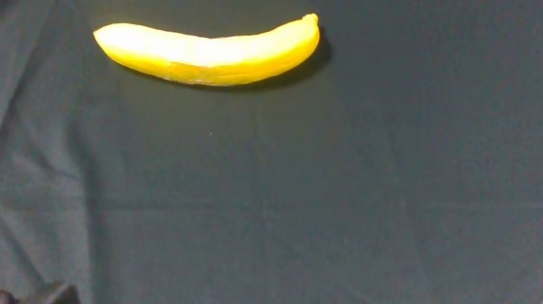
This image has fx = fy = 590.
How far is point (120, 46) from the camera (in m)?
0.486
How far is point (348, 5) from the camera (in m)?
0.549
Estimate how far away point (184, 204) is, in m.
0.421
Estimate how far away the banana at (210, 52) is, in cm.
49.3
